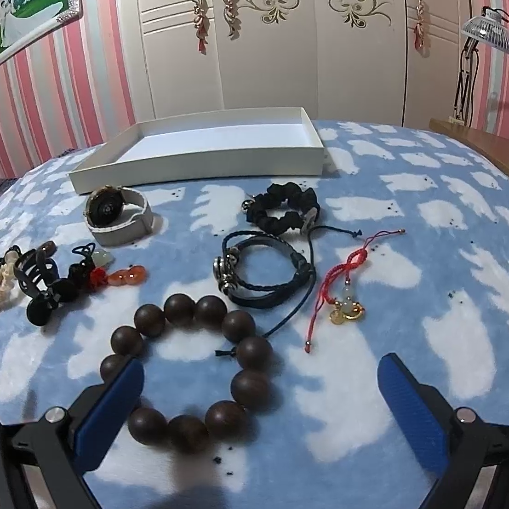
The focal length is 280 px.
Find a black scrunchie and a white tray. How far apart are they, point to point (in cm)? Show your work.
Black scrunchie: at (303, 202), depth ≈ 23.6 cm
White tray: at (234, 150), depth ≈ 28.3 cm
Difference across the image ≈ 9.6 cm
Depth difference = 28.3 - 23.6 = 4.7 cm
Total distance = √(difference across the image² + depth difference²) = √(9.6² + 4.7²) = 10.7 cm
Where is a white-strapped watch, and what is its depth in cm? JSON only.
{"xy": [111, 228], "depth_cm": 22.0}
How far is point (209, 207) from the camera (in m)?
0.26
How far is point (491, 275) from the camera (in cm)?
17.4
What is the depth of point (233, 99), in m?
1.02
